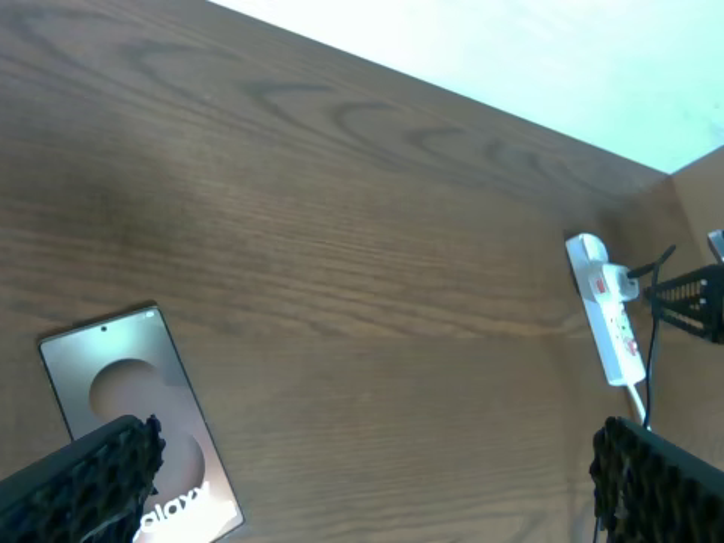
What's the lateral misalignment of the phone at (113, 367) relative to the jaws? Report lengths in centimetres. 17 cm to the left, roughly.
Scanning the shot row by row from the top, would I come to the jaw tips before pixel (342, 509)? Yes.
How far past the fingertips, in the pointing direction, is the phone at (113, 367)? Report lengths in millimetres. 188 mm or so.
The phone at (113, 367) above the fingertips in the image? Yes.
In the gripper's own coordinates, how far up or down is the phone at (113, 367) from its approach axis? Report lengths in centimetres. Shift 12 cm down.
